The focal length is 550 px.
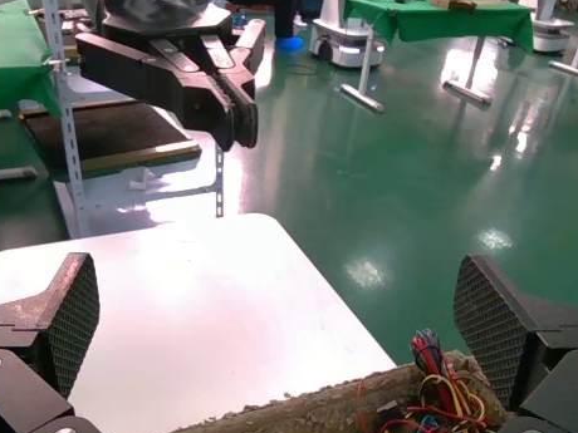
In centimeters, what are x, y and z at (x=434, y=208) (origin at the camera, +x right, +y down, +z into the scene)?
(67.8, -3.3, 266.4)

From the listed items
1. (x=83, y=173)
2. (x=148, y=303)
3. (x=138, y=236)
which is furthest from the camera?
(x=83, y=173)

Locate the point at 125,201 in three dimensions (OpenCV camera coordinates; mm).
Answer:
(-520, -47, 1697)

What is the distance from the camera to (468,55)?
5.029 meters

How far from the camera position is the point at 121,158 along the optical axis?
1.825 meters

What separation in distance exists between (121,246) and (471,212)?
200.7 centimetres

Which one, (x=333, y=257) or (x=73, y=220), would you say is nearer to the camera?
(x=73, y=220)

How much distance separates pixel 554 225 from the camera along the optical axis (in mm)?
2626

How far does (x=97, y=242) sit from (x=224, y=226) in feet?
0.845

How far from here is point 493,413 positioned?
1.491 ft

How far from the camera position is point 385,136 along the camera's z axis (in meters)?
3.376

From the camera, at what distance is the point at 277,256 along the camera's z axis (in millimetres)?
1055

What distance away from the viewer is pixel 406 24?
11.179 feet

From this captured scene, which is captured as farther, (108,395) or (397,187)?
(397,187)

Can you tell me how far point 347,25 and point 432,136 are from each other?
4.491 ft

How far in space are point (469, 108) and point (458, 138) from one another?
58.4 cm

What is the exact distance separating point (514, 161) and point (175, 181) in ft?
7.044

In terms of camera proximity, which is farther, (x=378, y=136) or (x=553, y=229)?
(x=378, y=136)

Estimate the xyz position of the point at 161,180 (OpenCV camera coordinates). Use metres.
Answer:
(-0.432, -0.122, 1.825)

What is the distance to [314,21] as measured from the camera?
4534 mm

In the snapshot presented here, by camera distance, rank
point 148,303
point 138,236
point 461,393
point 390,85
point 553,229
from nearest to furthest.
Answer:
1. point 461,393
2. point 148,303
3. point 138,236
4. point 553,229
5. point 390,85

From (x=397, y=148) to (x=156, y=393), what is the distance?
105.24 inches

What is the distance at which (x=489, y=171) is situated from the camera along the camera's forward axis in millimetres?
3048
